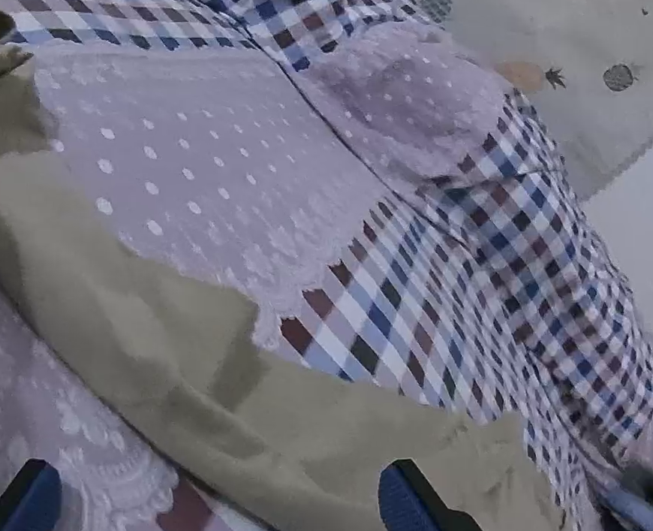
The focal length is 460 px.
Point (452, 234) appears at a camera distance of 66.1 centimeters.
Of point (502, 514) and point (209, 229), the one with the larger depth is point (502, 514).
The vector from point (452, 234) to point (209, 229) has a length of 47.5 centimeters.
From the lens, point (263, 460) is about 15.2 centimeters away.
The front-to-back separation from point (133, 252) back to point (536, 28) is 75.7 centimeters.
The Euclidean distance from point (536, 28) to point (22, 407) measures 122.4 centimeters.
